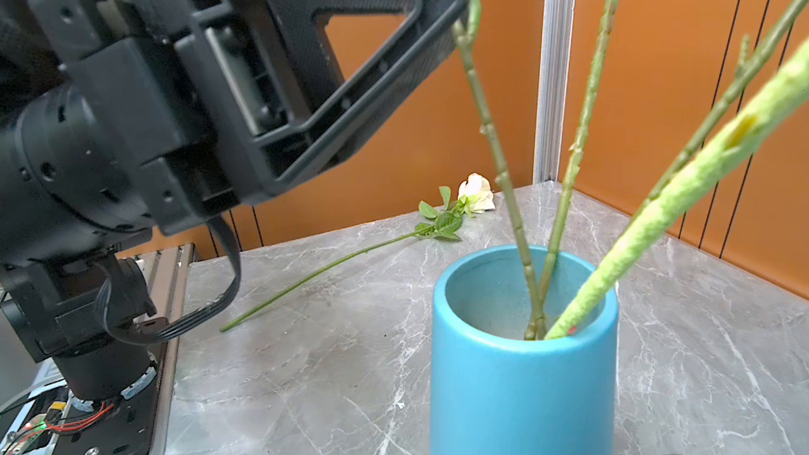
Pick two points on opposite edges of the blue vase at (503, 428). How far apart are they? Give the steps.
True size ≈ 7.2 cm
Edge pixels: (430, 427), (613, 431)
Size in pixels = √((613 - 430)² + (431 - 427)²) = 183 px
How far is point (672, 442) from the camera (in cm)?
34.5
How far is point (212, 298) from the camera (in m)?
0.544
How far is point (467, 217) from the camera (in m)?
0.743
